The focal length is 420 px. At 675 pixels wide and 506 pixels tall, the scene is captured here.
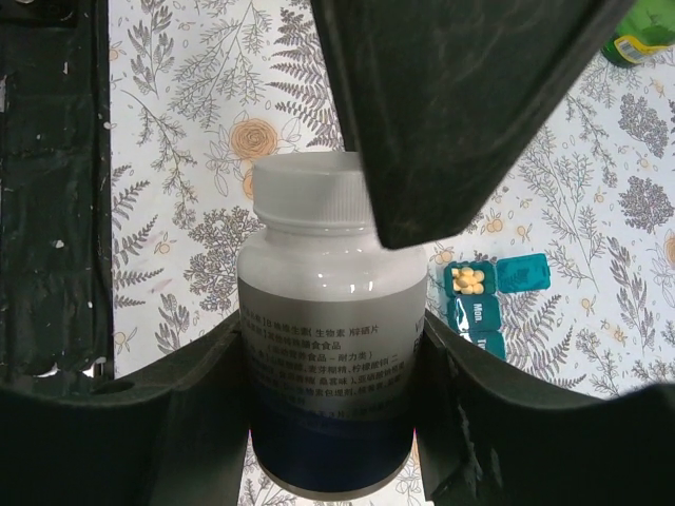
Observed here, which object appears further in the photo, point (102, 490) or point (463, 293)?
point (463, 293)

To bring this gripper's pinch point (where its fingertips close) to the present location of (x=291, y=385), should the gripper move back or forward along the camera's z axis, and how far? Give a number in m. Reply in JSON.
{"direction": "back", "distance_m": 0.051}

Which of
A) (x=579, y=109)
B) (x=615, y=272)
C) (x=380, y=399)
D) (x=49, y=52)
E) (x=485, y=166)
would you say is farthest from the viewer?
(x=579, y=109)

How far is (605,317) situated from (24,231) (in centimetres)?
49.0

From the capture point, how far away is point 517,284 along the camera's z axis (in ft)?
1.084

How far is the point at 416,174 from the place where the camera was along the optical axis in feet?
0.177

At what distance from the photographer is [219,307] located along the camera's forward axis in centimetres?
31.8

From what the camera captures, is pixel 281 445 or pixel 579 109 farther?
pixel 579 109

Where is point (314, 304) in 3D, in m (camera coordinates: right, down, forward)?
(-0.005, 0.010, 0.090)

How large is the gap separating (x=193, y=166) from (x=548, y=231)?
1.054 feet

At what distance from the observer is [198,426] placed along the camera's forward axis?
3.20 inches

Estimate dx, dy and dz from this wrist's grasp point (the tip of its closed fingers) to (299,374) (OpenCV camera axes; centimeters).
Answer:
(-0.8, 0.8, -5.3)

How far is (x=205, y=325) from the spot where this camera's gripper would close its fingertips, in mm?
195

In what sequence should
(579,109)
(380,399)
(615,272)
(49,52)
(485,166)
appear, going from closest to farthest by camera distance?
(485,166)
(380,399)
(49,52)
(615,272)
(579,109)

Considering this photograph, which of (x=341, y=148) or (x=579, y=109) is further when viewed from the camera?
(x=579, y=109)

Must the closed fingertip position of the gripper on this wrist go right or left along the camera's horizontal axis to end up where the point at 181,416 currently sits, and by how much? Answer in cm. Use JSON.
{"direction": "left", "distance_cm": 2.6}

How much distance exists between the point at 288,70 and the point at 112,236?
0.207 metres

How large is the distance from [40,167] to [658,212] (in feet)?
1.837

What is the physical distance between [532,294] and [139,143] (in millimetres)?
357

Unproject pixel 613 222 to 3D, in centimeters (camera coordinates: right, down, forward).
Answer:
(26.7, -3.4, 39.8)

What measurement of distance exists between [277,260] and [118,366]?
26.1cm

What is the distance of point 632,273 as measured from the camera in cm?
39.0

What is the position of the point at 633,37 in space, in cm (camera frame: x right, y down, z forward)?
(29.3, -21.8, 40.6)

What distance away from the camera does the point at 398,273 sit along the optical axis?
9.5cm

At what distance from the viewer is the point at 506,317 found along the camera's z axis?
14.08 inches

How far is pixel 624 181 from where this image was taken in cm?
41.0

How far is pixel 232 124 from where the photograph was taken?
1.149 feet
